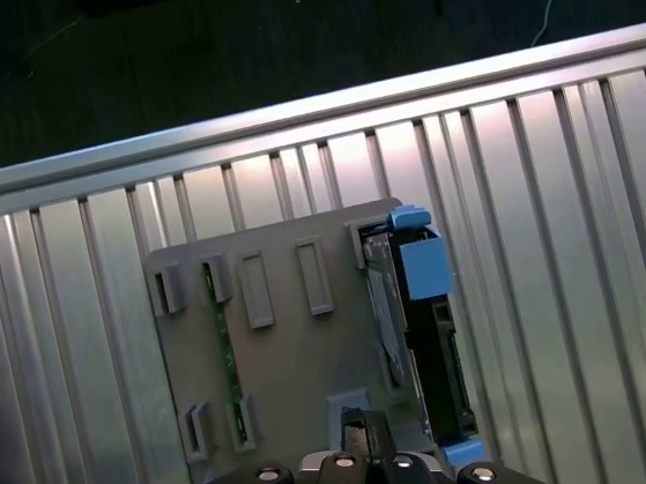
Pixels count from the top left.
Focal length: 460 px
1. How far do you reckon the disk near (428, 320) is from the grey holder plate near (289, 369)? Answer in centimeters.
About 17.3 cm
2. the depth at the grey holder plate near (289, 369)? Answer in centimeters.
About 35.6 cm
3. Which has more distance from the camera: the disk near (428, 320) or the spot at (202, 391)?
The spot at (202, 391)
